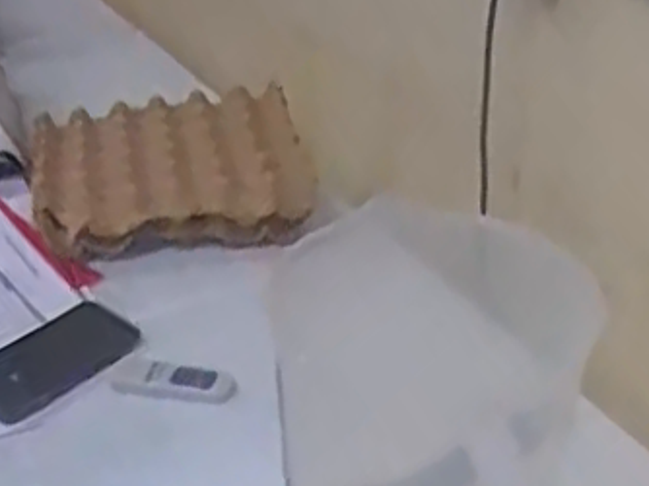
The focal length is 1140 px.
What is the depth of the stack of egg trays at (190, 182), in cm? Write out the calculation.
Opposite edges: (28, 185), (311, 158)
Physical span ≈ 33.2 cm
Apparent span = √((311 − 28)² + (185 − 158)²) = 284 px
Distance from the camera = focal length × physical span ÷ apparent span = 1140 × 33.2 ÷ 284 = 133.3 cm
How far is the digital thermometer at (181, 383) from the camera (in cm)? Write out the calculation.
Opposite edges: (112, 375), (237, 389)
Physical span ≈ 11.4 cm
Apparent span = √((237 − 112)² + (389 − 375)²) = 126 px
Distance from the camera = focal length × physical span ÷ apparent span = 1140 × 11.4 ÷ 126 = 103.1 cm
